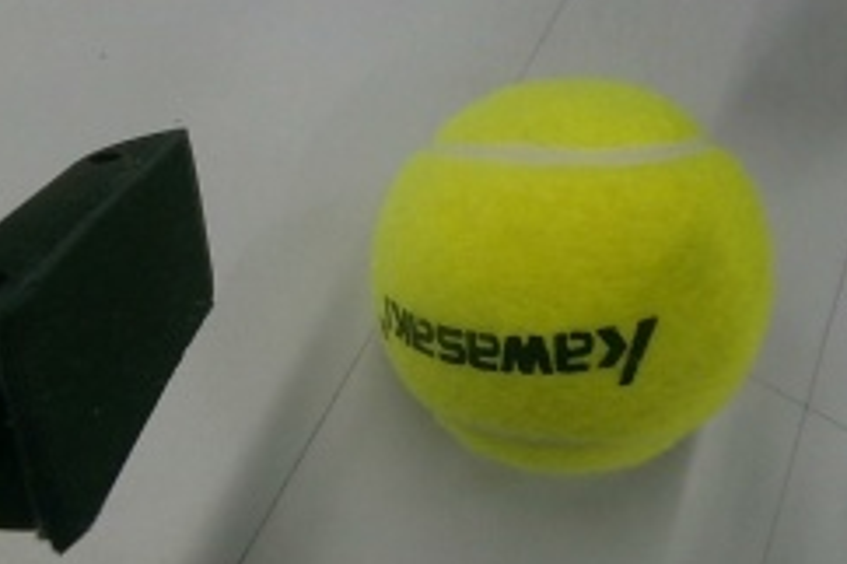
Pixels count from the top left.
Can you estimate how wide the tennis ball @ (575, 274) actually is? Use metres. 0.059
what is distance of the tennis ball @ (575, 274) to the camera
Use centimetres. 10.1
